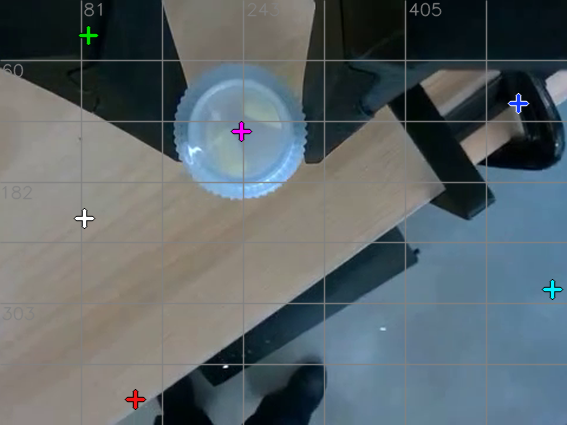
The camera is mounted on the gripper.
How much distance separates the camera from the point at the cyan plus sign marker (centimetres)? Estimated at 120.4 cm.
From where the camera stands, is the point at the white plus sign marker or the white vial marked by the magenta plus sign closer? The white vial marked by the magenta plus sign.
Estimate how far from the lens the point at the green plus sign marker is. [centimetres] 5.8 cm or so.
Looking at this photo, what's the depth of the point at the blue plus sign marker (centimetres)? I'd estimate 27.1 cm.
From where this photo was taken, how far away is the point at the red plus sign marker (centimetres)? Somewhere near 17.1 cm.
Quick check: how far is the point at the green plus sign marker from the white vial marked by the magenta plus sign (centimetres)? The distance is about 4.1 cm.
